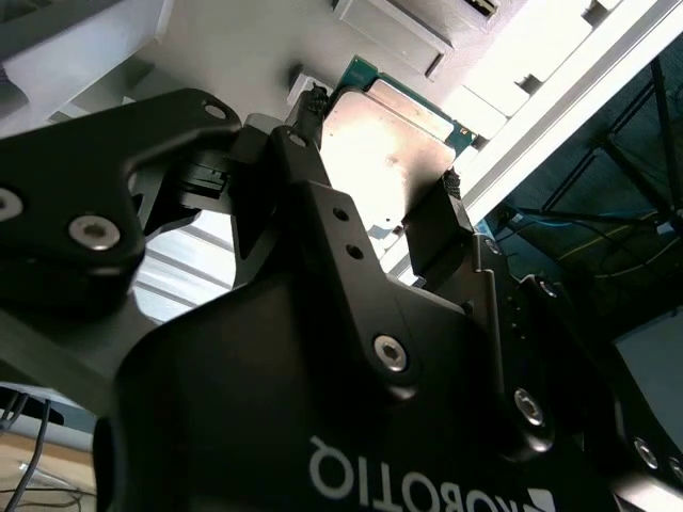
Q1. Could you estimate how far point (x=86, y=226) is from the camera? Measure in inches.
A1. 2.5 inches

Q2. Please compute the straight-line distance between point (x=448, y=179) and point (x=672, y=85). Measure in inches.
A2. 47.3 inches

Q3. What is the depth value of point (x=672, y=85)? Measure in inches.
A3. 39.4 inches

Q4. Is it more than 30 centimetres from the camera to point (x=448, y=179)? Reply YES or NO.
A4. NO

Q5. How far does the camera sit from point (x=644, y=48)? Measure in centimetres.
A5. 20.7 centimetres

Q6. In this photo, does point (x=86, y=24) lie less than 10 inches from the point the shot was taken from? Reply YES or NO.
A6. YES

